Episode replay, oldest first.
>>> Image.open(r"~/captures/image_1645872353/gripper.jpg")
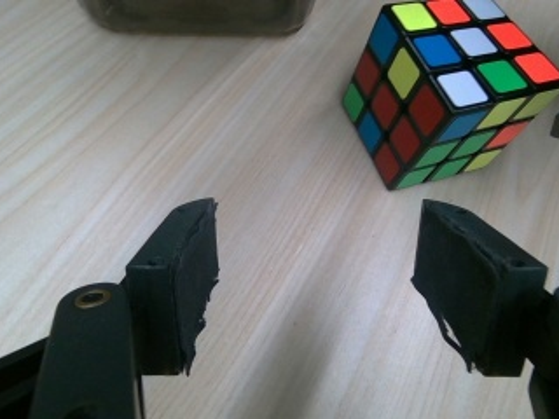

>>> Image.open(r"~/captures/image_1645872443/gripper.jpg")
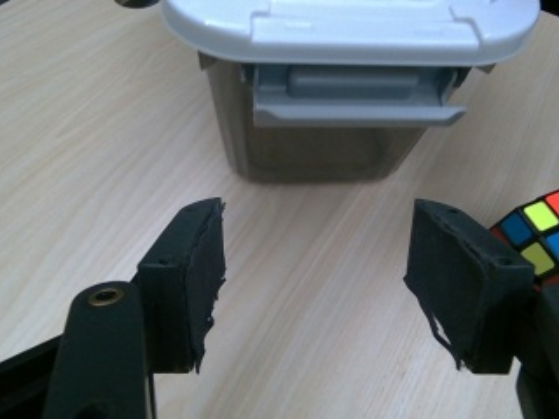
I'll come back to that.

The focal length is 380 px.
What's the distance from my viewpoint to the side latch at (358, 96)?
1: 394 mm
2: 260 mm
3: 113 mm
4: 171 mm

4

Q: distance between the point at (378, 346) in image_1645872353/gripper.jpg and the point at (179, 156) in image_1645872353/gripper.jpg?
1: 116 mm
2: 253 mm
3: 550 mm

1

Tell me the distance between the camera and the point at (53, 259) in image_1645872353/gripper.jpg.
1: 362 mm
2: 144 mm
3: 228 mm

2

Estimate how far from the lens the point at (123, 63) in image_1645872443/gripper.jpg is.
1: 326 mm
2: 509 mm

1

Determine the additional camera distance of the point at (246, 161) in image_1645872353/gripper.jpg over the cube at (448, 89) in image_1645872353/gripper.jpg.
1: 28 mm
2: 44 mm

2

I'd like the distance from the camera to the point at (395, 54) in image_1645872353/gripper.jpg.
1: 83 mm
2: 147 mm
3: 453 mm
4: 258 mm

2

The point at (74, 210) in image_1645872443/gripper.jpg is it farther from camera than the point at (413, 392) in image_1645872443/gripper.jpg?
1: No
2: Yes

2

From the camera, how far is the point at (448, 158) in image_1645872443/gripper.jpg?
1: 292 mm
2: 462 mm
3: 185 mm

1

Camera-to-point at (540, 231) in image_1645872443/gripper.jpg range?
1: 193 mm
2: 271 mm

1

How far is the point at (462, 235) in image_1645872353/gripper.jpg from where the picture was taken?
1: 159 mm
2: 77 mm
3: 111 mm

2

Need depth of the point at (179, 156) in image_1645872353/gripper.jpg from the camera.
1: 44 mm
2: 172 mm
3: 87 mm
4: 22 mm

2

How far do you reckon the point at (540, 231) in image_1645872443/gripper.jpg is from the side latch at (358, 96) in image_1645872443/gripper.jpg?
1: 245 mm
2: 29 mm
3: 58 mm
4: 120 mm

4

